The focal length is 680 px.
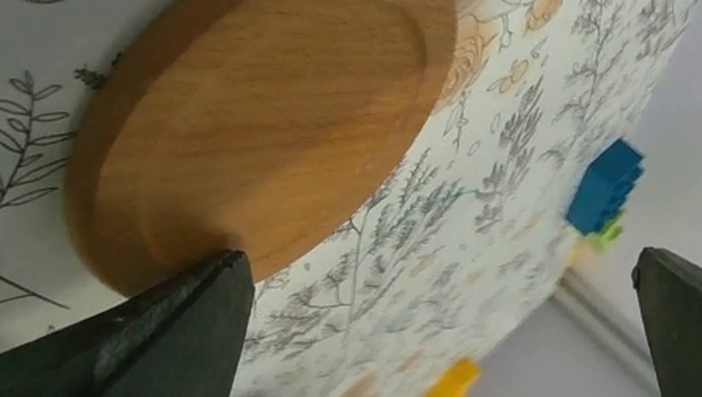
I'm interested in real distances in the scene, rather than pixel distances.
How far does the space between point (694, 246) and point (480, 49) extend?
35.4 centimetres

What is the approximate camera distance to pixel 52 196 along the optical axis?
0.117 meters

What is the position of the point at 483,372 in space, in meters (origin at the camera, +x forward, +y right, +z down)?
(0.627, 0.124, 0.161)

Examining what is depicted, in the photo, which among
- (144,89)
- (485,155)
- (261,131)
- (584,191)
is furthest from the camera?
(584,191)

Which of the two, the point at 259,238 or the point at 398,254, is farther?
the point at 398,254

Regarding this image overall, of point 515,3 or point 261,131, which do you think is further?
point 515,3

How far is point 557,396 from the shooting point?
613mm

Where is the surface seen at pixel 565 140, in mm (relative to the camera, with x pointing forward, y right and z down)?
(309, 100, -27)

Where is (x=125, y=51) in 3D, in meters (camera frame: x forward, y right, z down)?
(0.106, -0.033, -0.022)

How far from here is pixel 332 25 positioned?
12.3cm

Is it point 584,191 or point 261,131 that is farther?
point 584,191

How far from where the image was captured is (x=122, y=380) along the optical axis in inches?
3.81

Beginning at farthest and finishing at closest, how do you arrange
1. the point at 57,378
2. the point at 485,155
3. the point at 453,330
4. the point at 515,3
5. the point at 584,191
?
the point at 453,330 → the point at 584,191 → the point at 485,155 → the point at 515,3 → the point at 57,378

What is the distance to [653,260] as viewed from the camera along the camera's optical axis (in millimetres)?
131

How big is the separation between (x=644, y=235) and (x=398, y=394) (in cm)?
22.5

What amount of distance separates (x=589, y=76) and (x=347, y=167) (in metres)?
0.148

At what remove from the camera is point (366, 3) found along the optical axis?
125 mm

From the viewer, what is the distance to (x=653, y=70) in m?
0.335

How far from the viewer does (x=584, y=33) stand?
0.232m

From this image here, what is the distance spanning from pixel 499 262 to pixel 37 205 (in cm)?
29.9

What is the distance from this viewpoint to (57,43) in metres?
0.098

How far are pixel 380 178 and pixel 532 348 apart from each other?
506mm

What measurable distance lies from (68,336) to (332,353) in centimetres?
18.7
